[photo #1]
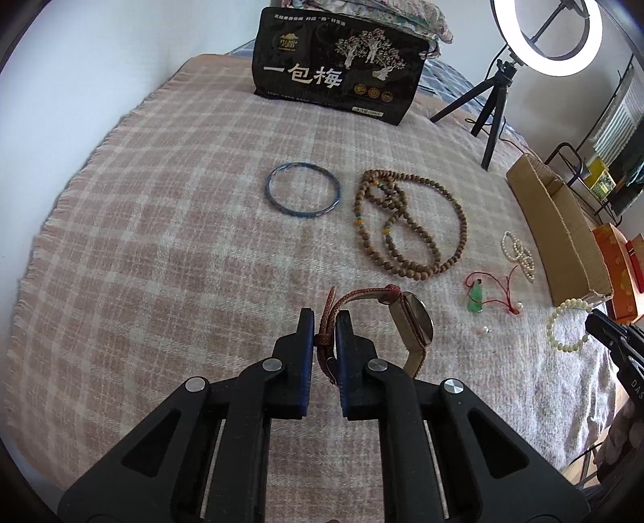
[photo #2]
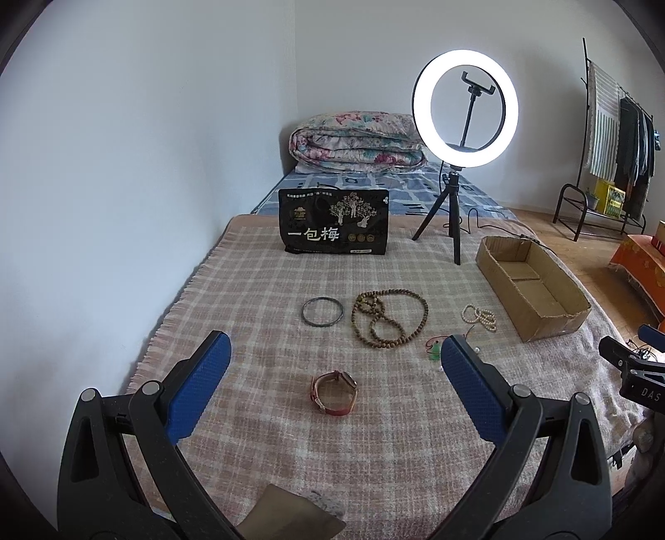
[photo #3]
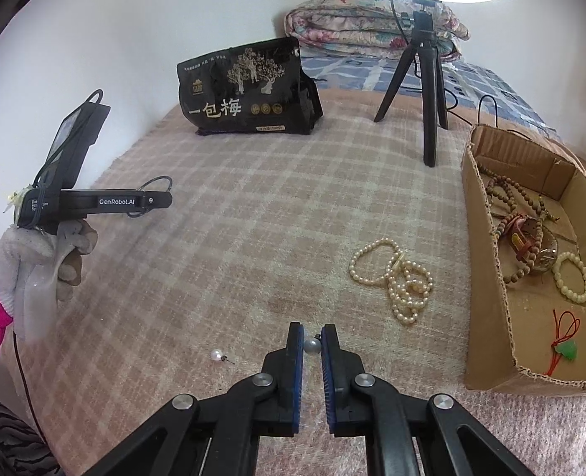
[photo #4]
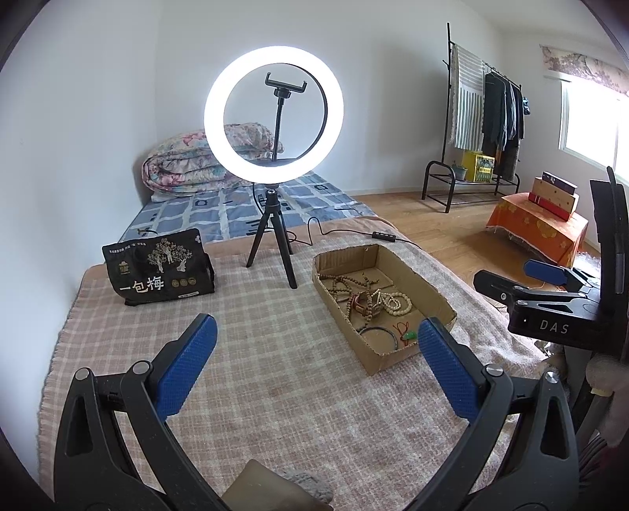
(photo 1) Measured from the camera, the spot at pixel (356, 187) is 9.4 inches away.
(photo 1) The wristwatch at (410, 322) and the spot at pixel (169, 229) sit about 7.4 inches from each other.
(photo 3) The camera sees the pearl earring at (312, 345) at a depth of 4.5 inches.
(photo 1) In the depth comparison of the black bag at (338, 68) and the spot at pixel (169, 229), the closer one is the spot at pixel (169, 229).
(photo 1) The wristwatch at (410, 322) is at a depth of 4.5 inches.
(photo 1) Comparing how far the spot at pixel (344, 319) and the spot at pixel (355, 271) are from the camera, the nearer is the spot at pixel (344, 319).
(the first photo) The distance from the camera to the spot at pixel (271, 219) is 7.8 inches.
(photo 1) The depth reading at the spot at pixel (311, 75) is 11.0 inches.
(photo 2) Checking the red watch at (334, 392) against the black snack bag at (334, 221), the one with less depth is the red watch.
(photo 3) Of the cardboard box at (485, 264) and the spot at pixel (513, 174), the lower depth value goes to the cardboard box at (485, 264).
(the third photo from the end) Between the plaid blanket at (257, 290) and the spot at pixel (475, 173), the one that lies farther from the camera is the spot at pixel (475, 173).
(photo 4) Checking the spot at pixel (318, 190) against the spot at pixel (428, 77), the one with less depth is the spot at pixel (318, 190).
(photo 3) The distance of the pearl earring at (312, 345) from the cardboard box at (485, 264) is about 4.5 inches.
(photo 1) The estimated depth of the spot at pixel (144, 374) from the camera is 4.7 inches.
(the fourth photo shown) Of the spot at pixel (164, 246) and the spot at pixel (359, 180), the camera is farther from the spot at pixel (359, 180).
